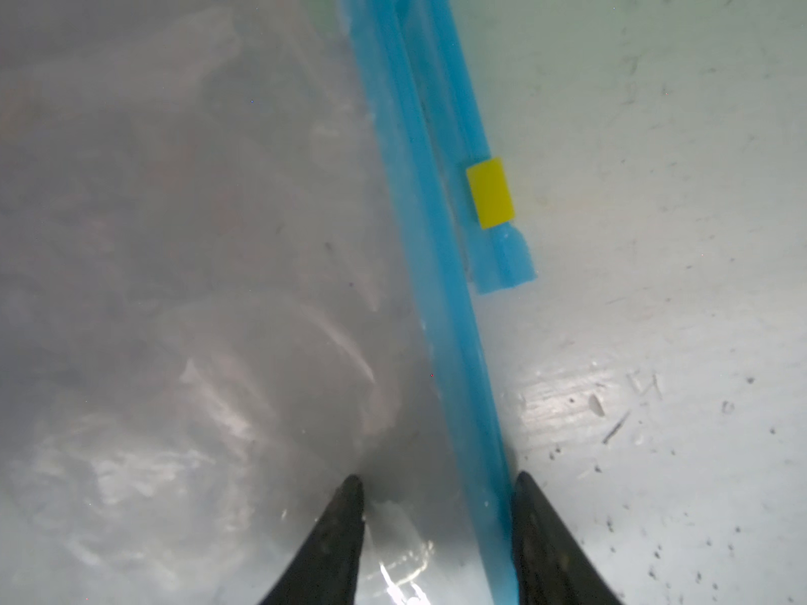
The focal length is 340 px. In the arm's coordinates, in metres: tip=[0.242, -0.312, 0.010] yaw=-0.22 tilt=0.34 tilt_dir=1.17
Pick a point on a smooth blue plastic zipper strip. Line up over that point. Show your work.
Smooth blue plastic zipper strip: at (425, 167)
Spot straight below the gripper: (435, 487)
Gap right in the image ≈ -0.002 m
Gap up in the image ≈ 0.081 m
Image right, in the arm's axes = (cos(yaw), sin(yaw)) = (cos(-0.22), sin(-0.22)) = (0.976, -0.218)
Image up, in the arm's axes = (-sin(yaw), cos(yaw)) = (0.218, 0.976)
Move = gap right × image right + gap up × image up = -0.002 × (0.976, -0.218) + 0.081 × (0.218, 0.976) = (0.016, 0.079) m
New position = tip + move = (0.242, -0.312) + (0.016, 0.079) = (0.258, -0.233) m
Length of the move = √(0.016² + 0.079²) = 0.081 m
Lined up already (within 0.02 m)? 0.081 ≥ 0.02, so no
